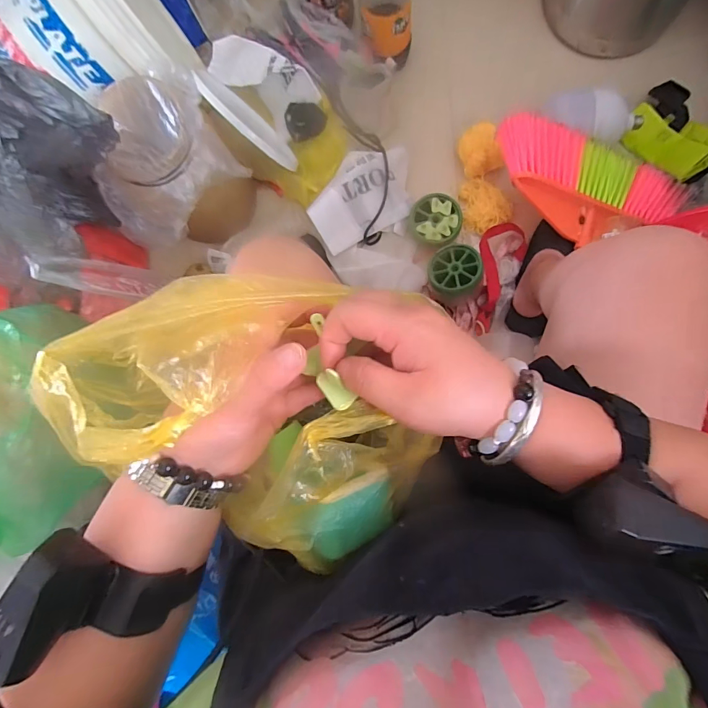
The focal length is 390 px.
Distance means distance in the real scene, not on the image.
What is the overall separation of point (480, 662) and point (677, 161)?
934mm

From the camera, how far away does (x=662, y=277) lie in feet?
1.08

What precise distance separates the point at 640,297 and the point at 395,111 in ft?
2.40

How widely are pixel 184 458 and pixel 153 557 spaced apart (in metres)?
0.07

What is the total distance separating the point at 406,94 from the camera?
85.7cm

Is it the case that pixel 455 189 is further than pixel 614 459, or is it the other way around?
pixel 455 189

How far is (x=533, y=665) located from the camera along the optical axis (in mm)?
153

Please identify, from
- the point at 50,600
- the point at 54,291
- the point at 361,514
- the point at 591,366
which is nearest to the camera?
the point at 50,600

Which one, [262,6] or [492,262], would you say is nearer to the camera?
[492,262]

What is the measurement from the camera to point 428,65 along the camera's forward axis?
0.83 meters

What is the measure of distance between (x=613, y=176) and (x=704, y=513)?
699 mm

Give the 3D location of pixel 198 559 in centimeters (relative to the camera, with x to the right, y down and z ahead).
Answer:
(-10.3, 13.9, 26.7)

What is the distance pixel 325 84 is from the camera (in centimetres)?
82.4

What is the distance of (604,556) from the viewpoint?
0.19m

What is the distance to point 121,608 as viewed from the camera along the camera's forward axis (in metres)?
0.23

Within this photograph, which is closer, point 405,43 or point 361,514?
point 361,514

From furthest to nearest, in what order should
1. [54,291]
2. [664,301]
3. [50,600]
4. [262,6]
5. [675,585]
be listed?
[262,6] → [54,291] → [664,301] → [50,600] → [675,585]

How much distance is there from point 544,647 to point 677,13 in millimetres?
1105

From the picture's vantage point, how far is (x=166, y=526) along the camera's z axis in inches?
9.91

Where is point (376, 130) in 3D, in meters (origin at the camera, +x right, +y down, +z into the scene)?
(0.052, -0.470, 0.843)

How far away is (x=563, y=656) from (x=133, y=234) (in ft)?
2.53

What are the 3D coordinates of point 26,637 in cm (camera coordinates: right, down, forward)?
(-15.8, 13.8, 19.7)

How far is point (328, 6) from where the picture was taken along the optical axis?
816 millimetres
